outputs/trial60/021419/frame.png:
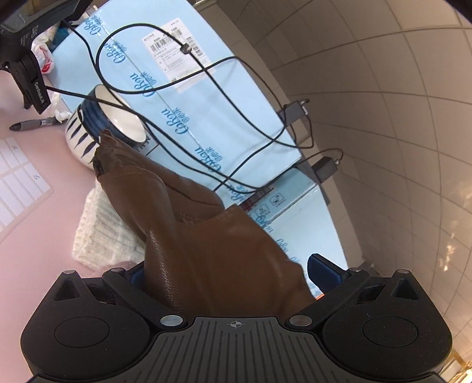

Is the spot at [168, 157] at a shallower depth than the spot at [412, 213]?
Yes
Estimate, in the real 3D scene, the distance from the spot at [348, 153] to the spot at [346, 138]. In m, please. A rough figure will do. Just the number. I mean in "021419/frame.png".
0.3
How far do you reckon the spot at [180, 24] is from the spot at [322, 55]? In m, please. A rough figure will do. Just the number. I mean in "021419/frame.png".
2.5
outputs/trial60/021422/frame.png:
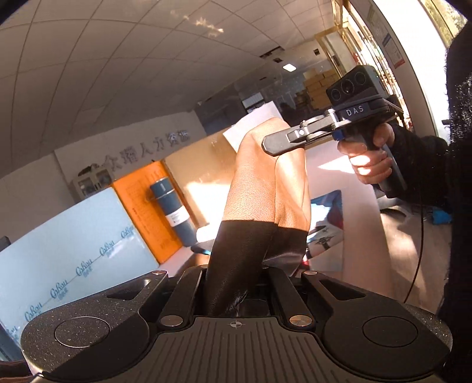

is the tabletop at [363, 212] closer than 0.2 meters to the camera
No
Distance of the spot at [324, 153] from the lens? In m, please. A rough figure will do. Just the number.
0.8
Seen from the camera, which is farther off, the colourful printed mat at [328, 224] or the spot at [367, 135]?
colourful printed mat at [328, 224]
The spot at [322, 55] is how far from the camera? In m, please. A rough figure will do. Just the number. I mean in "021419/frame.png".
2.0
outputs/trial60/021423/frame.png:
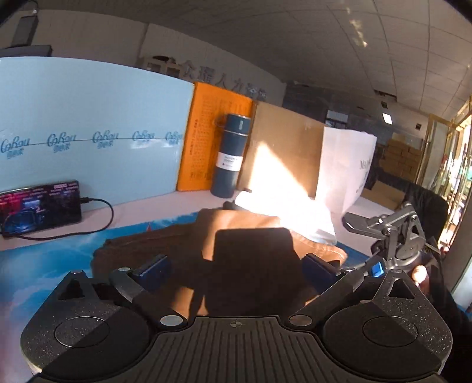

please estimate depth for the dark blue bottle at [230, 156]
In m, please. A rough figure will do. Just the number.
0.5
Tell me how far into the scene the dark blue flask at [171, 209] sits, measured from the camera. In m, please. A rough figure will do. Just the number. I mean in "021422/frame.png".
0.6
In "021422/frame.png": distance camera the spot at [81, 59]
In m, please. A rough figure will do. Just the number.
1.5
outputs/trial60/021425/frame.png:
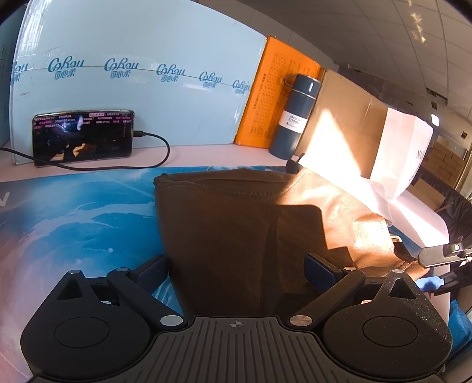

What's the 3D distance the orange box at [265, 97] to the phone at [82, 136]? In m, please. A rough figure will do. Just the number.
0.4
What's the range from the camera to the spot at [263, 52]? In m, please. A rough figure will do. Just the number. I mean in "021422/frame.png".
3.8
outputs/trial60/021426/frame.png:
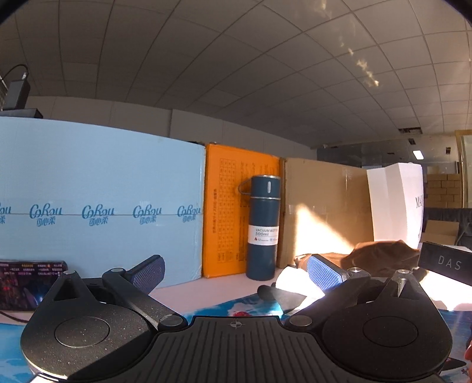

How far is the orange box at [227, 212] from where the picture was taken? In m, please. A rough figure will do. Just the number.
0.5
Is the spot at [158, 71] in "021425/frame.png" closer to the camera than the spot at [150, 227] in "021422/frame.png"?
Yes
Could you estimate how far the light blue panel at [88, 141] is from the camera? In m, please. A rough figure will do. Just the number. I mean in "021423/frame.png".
0.3
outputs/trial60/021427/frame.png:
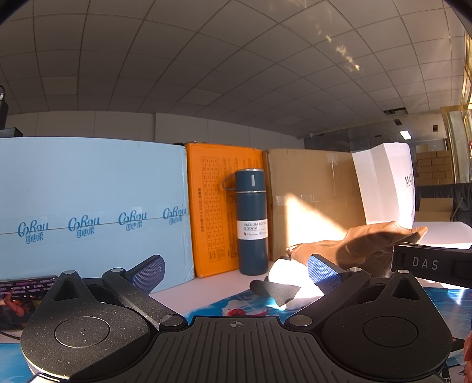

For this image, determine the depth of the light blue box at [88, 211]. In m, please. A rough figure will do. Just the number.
0.3
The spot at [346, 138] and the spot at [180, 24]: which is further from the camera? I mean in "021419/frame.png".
spot at [346, 138]
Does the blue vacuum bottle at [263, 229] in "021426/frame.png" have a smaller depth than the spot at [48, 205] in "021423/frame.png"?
No
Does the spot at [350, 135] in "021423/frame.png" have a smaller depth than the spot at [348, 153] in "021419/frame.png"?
Yes
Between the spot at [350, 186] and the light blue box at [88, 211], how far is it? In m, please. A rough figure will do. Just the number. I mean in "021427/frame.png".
0.6
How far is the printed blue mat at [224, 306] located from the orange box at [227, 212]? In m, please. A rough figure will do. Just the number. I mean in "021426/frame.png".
0.2
